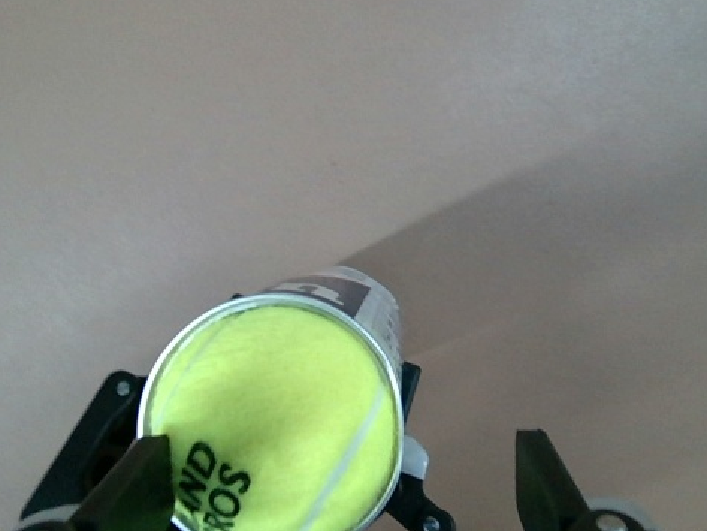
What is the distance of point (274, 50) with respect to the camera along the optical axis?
347 millimetres

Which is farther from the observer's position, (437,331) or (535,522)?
(437,331)

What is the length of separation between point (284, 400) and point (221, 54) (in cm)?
26.5

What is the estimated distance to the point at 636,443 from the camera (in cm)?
36.6

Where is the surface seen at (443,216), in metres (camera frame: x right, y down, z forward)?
(0.056, -0.031, 0.355)

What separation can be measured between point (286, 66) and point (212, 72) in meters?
0.046

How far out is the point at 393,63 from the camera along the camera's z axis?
34.2 centimetres

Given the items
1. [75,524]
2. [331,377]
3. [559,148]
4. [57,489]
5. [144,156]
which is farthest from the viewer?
[144,156]

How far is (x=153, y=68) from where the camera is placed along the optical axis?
0.356 meters

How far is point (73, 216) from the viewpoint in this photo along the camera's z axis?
0.377 m

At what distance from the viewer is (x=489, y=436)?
1.231ft

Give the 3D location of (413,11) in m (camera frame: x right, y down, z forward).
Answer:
(0.036, -0.152, 0.336)

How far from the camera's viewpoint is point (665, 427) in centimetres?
36.3

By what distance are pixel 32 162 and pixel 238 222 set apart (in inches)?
5.41

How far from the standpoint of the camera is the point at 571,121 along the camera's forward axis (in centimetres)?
33.8

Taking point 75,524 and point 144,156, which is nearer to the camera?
point 75,524

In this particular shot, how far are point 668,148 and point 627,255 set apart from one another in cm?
6.9
